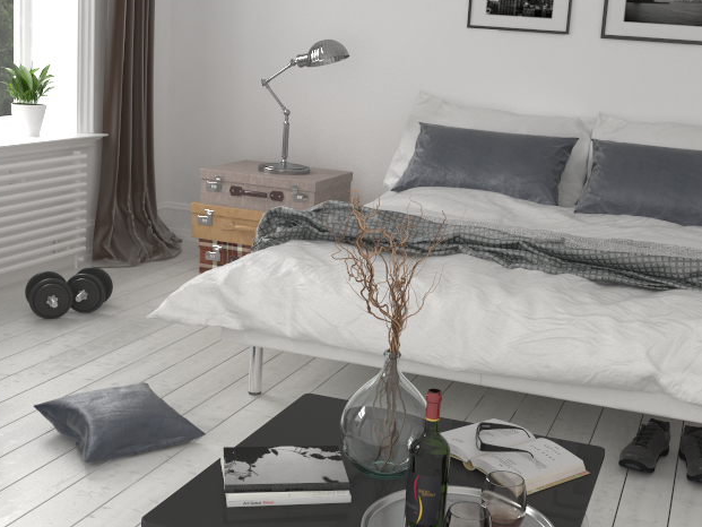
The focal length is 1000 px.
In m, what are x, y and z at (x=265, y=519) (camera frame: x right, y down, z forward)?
(-0.17, 0.51, 2.04)

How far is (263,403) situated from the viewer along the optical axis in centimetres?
354

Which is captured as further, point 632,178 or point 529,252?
point 632,178

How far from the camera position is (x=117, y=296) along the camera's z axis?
188 inches

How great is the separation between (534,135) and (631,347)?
6.96 feet

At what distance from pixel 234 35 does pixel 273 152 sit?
702 mm

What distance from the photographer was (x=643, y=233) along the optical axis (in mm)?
4016

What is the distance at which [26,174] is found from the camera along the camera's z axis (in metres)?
4.76

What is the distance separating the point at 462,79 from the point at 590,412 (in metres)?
2.33

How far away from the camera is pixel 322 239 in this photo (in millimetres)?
3727

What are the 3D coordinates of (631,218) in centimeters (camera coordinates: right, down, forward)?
(127, -20, 445)

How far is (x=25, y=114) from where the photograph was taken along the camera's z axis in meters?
5.00

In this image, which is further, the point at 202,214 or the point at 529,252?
the point at 202,214

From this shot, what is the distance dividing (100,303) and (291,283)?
1.43m

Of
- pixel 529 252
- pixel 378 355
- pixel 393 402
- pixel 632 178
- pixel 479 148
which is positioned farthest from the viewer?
pixel 479 148

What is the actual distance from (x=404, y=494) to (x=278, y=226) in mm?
1776

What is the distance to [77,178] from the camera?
202 inches

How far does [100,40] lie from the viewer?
5.31m

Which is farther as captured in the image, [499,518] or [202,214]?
[202,214]

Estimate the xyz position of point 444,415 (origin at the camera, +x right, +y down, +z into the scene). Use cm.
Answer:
(33, 53, 351)

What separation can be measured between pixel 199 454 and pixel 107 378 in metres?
0.75

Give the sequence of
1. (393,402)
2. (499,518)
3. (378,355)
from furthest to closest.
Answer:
1. (378,355)
2. (393,402)
3. (499,518)

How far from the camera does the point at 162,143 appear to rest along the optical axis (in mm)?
6023
